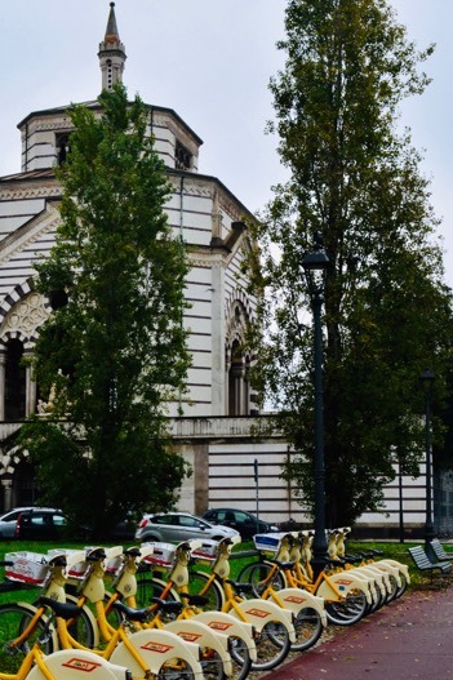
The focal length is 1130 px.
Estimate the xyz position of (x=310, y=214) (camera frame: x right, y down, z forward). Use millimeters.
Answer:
(2026, -3023, 27473)

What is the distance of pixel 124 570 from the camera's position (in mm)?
10035

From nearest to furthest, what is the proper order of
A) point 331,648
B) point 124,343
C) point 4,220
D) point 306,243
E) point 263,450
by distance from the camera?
1. point 331,648
2. point 306,243
3. point 124,343
4. point 263,450
5. point 4,220

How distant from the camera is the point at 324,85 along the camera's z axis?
91.8 ft

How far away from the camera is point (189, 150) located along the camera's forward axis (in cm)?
5631

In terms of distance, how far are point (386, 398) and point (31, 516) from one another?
1583 cm

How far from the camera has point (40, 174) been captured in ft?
170

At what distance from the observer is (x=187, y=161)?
56295 mm

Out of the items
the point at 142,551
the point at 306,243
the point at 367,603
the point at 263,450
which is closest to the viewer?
the point at 142,551

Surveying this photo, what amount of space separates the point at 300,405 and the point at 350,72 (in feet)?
27.3

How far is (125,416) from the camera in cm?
3235

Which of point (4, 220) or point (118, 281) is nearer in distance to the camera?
point (118, 281)

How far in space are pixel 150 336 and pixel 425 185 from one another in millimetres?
10037

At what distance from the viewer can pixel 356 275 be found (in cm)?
2732

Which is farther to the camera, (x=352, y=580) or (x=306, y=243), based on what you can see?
(x=306, y=243)

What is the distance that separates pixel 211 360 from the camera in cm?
4855

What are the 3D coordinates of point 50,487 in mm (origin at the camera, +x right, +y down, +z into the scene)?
(-5049, 4231, 32342)

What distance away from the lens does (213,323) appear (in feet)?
161

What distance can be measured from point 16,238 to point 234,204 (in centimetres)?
1034

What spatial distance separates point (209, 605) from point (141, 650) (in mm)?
3503

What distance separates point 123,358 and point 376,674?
21655 millimetres

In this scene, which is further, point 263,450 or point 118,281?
point 263,450

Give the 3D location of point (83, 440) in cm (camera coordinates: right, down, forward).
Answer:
(-421, 296, 3311)
